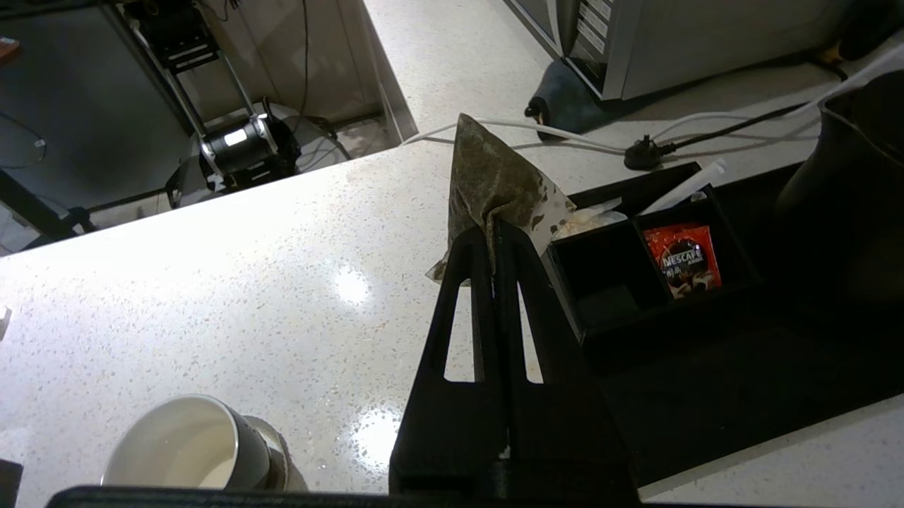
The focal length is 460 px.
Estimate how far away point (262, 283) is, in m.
0.489
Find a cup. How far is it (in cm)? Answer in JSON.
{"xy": [187, 440], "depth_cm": 33.4}
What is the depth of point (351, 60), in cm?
155.3
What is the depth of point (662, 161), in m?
0.542
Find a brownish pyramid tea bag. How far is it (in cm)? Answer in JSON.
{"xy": [495, 180], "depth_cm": 12.5}
